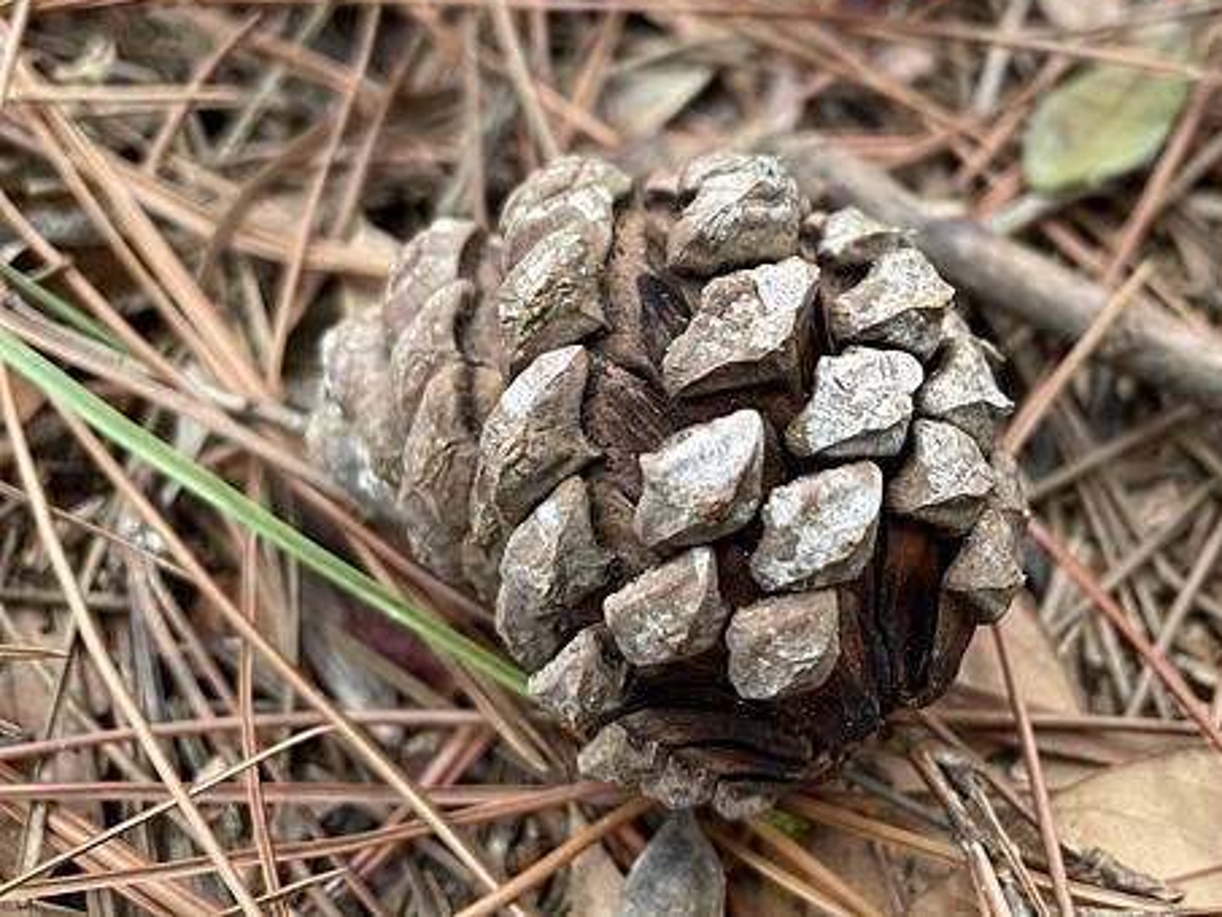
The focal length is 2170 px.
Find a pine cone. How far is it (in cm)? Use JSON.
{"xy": [689, 462], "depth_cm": 17.5}
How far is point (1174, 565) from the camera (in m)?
0.219
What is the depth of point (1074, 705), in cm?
20.8
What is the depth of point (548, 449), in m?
0.178
